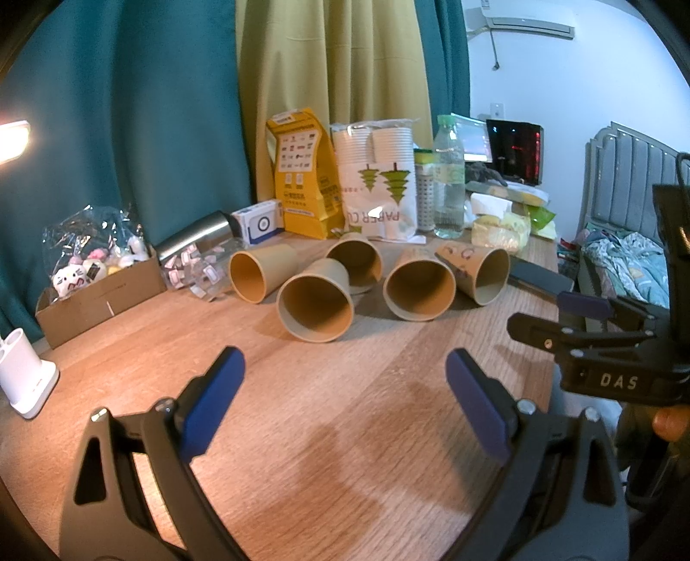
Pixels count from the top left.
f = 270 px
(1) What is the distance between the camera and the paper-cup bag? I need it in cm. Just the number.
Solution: 44.4
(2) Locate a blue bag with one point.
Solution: Not in the image
